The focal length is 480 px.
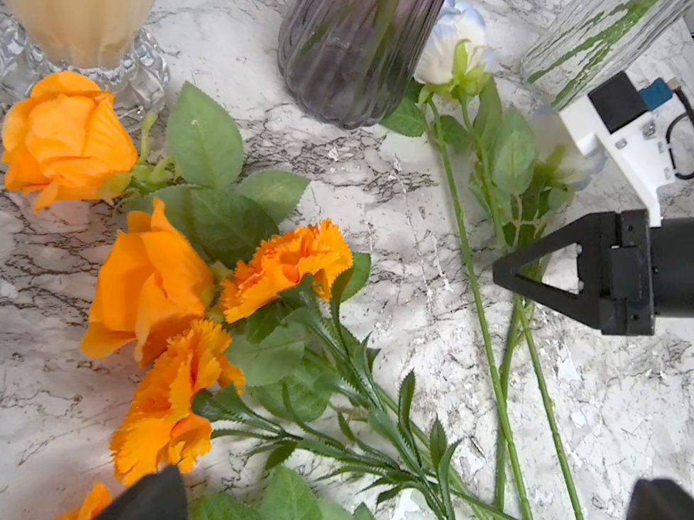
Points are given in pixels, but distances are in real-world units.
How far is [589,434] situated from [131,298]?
1.106ft

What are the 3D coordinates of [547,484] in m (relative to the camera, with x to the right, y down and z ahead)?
(0.146, 0.151, 0.342)

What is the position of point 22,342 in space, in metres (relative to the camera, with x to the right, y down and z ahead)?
(-0.160, 0.037, 0.265)

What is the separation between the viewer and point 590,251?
0.263m

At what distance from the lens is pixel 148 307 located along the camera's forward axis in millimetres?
244

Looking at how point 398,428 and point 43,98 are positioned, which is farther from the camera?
point 398,428

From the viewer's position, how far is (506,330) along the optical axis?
0.370 metres

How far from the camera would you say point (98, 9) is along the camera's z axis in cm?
23.5

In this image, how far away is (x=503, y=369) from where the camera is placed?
354 millimetres

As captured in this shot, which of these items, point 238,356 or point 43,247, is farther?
point 43,247

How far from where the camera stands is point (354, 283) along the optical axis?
280 mm

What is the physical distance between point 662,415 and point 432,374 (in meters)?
0.233

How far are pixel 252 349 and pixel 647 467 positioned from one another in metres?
0.339

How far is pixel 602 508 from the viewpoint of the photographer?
1.153 feet

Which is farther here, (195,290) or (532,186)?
(532,186)

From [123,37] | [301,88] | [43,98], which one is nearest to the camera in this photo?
[43,98]

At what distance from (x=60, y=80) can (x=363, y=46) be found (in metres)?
0.167

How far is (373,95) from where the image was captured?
34.0 centimetres

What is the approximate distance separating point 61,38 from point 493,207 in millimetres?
293

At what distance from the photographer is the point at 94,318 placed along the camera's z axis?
0.248 m

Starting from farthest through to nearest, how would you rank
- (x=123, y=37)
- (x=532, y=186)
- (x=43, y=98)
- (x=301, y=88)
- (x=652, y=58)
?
1. (x=652, y=58)
2. (x=532, y=186)
3. (x=301, y=88)
4. (x=123, y=37)
5. (x=43, y=98)

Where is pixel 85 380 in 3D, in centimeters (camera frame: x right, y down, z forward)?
(-13.1, 5.7, 26.9)

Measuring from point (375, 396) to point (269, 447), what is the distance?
6.5cm
